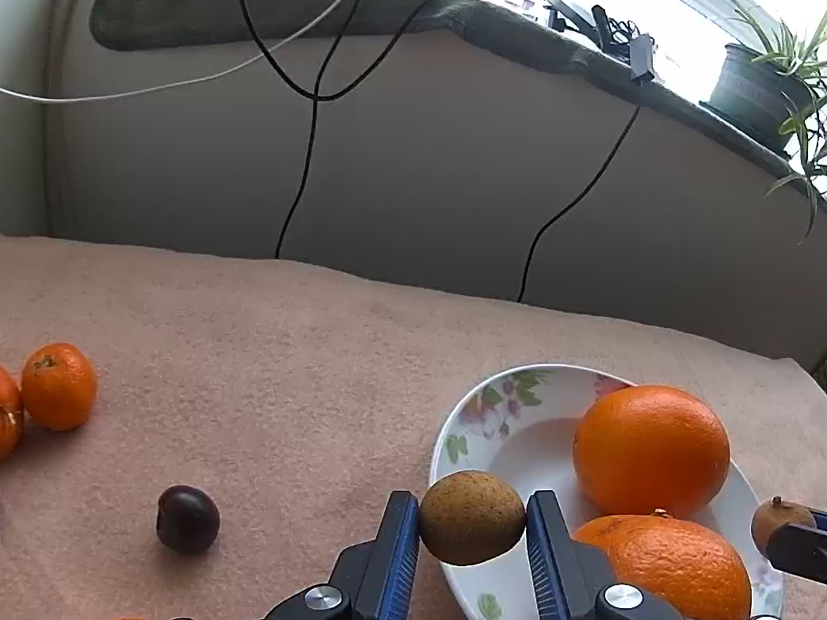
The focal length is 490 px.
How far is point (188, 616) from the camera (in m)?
0.130
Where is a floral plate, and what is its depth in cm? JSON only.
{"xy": [475, 432], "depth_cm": 20.4}
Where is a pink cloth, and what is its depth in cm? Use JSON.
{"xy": [291, 359], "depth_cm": 23.0}
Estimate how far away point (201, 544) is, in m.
0.144
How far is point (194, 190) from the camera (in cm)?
35.2
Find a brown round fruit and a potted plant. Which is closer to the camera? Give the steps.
Brown round fruit: at (473, 517), depth: about 11.1 cm
Potted plant: at (783, 84), depth: about 39.3 cm
Comparison: 11.1 < 39.3
Closer: brown round fruit
